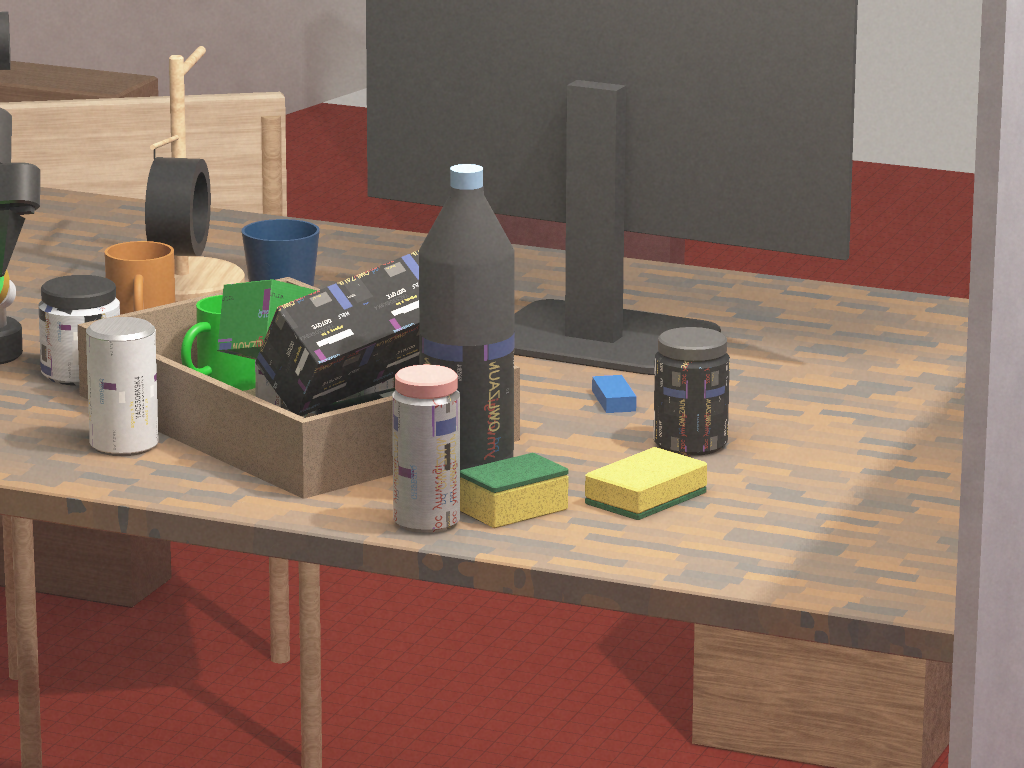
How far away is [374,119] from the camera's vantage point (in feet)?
13.119

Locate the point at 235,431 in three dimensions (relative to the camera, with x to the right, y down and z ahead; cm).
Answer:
(-26.2, 4.5, 357.9)

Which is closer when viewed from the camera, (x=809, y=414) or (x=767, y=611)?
(x=767, y=611)

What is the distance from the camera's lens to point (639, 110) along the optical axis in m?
3.863

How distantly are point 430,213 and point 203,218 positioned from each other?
3.709 meters

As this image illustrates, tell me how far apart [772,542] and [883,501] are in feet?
0.504

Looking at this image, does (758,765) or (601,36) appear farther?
(758,765)

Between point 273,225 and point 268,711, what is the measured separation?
147.7 cm

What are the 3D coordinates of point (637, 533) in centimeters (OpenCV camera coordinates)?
(11.4, 13.6, 343.0)

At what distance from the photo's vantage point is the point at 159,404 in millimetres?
3675

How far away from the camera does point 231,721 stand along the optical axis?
530.6cm

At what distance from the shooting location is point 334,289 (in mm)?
3559

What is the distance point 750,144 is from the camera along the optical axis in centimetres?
382.1

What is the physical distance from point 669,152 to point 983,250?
818mm

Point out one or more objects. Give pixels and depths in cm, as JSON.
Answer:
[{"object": "jar", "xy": [691, 391], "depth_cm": 360.1}]

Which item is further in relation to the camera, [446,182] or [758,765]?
[758,765]

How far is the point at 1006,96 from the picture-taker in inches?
120.23

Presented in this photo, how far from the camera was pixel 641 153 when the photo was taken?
152.61 inches
